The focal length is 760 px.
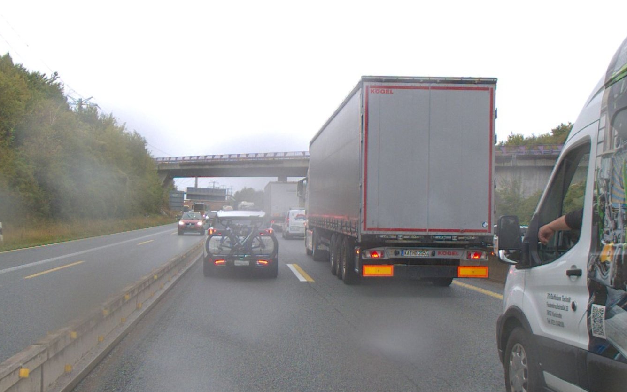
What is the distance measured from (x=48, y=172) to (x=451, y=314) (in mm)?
39705

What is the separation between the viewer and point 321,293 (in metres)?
14.6

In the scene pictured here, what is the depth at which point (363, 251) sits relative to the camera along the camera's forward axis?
46.7 ft

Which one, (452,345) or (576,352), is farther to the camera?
(452,345)

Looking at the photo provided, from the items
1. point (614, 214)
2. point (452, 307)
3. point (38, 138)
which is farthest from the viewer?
point (38, 138)

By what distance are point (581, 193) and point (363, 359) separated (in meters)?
3.36

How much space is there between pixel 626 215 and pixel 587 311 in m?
0.81

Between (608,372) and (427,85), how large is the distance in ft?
33.3

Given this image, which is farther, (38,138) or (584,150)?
(38,138)

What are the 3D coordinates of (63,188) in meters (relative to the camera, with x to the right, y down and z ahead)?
(-16.52, -0.47, 49.29)

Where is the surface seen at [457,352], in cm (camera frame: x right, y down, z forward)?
(161, 168, 863)

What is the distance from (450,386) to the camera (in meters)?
6.90

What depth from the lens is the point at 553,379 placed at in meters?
5.55

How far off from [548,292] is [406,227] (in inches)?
339

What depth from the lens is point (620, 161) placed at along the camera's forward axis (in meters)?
4.58

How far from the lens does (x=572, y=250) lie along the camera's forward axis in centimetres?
552

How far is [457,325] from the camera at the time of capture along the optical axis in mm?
10876

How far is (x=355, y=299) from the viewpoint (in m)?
14.0

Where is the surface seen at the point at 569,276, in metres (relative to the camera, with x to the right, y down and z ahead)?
(1.71, 0.51, 5.16)

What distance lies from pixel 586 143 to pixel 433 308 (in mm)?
7802

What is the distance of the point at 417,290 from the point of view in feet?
52.1

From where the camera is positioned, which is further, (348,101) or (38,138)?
(38,138)

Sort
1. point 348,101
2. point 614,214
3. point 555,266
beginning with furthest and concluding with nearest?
point 348,101 → point 555,266 → point 614,214
